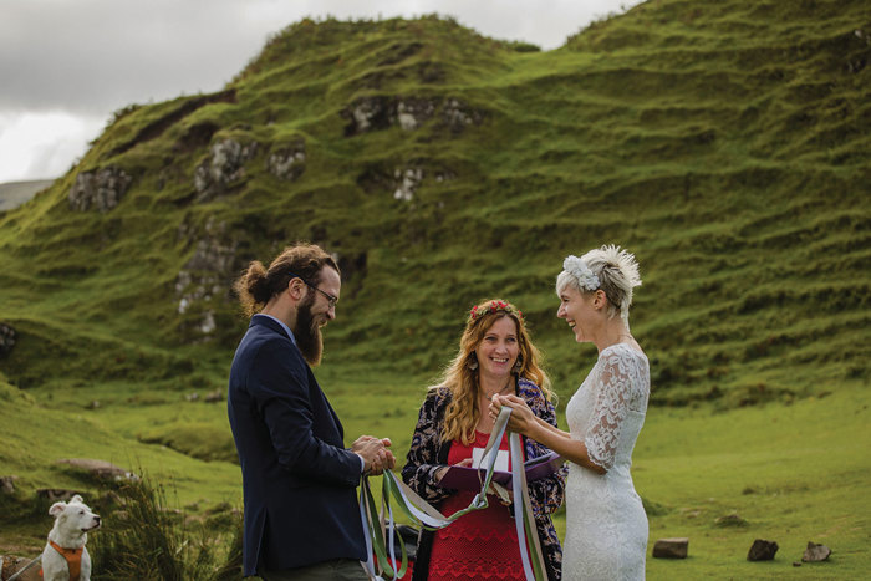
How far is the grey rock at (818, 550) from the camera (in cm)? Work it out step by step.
Edges: (803, 552), (832, 552)
Physical size ≈ 37.1 cm
Size in the image = 832 − 803 = 29 px
Focal length ≈ 780 px
Distance = focal length × physical size / size in the image = 780 × 37.1 / 29 = 997.9 cm
